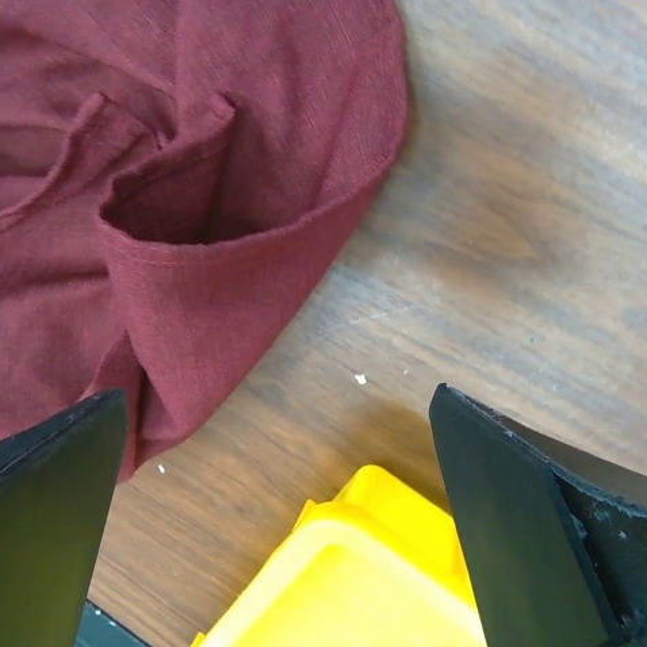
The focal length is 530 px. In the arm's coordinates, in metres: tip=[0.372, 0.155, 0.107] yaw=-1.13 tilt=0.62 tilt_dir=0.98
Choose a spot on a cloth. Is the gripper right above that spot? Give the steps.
Cloth: pixel (48, 253)
Spot straight below the gripper: (354, 305)
Error right in the picture ≈ -0.155 m
Error up in the picture ≈ 0.013 m
Picture right, in the arm's axes = (cos(yaw), sin(yaw)) = (cos(-1.13), sin(-1.13)) = (0.427, -0.904)
Picture up, in the arm's axes = (-sin(yaw), cos(yaw)) = (0.904, 0.427)
Move = error right * picture right + error up * picture up = -0.155 * (0.427, -0.904) + 0.013 * (0.904, 0.427) = (-0.054, 0.146) m
Goal = tip + move = (0.372, 0.155) + (-0.054, 0.146) = (0.318, 0.301) m
Length of the move = sqrt((-0.054)^2 + 0.146^2) = 0.156 m
Lined up (within 0.02 m)? 0.156 >= 0.02, so no
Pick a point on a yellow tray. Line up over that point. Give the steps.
Yellow tray: pixel (402, 558)
Spot straight below the gripper: (354, 305)
Error right in the picture ≈ 0.036 m
Error up in the picture ≈ -0.079 m
Picture right, in the arm's axes = (cos(yaw), sin(yaw)) = (cos(-1.13), sin(-1.13)) = (0.427, -0.904)
Picture up, in the arm's axes = (-sin(yaw), cos(yaw)) = (0.904, 0.427)
Move = error right * picture right + error up * picture up = 0.036 * (0.427, -0.904) + (-0.079) * (0.904, 0.427) = (-0.056, -0.066) m
Goal = tip + move = (0.372, 0.155) + (-0.056, -0.066) = (0.316, 0.089) m
Length of the move = sqrt((-0.056)^2 + (-0.066)^2) = 0.087 m
Lined up already (within 0.02 m)? 0.087 >= 0.02, so no
